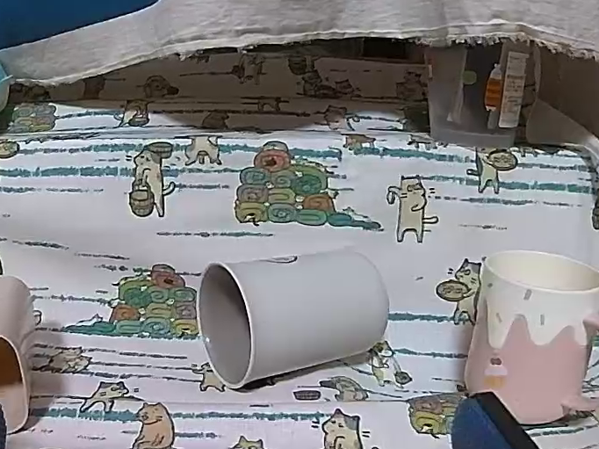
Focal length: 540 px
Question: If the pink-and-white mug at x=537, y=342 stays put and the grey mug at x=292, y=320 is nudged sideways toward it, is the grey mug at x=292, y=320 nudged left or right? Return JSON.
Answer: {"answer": "right"}

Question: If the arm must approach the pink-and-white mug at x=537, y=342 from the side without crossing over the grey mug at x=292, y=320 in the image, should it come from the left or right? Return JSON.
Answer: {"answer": "right"}

